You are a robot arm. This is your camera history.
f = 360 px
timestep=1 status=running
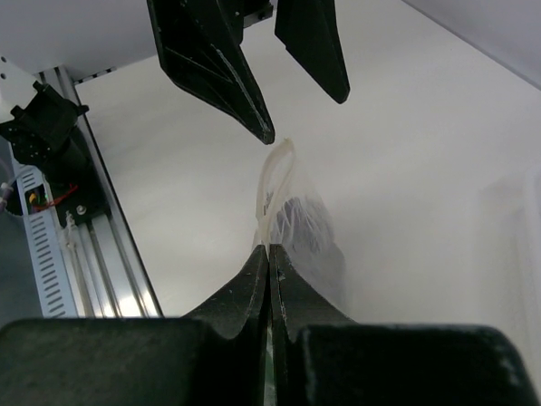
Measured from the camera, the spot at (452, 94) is 60.4 cm away.
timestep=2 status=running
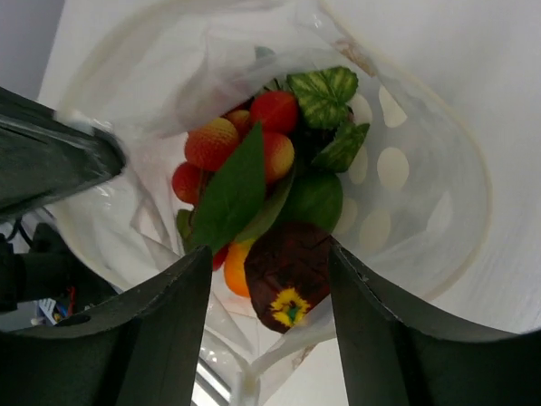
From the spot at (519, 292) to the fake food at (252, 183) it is 18.4 cm.
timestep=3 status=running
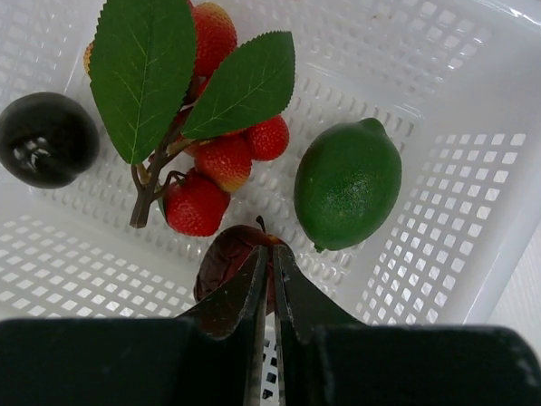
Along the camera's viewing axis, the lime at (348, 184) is 21.0 cm out.
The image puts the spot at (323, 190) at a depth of 21.6 cm.
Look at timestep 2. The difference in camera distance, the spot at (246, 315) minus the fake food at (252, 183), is 10.4 cm.
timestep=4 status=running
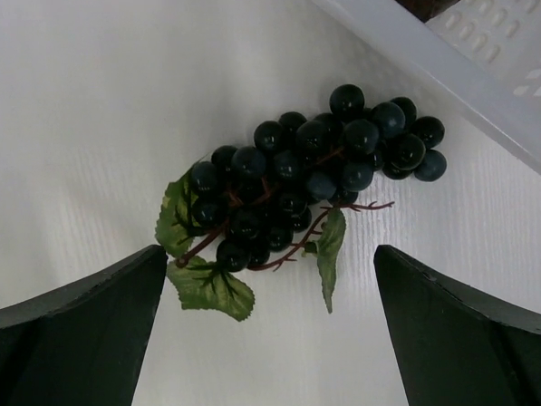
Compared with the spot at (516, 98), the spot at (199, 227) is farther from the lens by 8.6 cm.
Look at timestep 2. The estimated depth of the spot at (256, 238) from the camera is 23.1 cm.
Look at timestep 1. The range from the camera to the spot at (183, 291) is 45.3 cm.
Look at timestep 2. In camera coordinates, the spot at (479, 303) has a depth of 23.2 cm.
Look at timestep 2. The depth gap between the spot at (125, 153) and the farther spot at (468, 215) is 11.9 cm.
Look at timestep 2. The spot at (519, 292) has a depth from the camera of 22.1 cm.
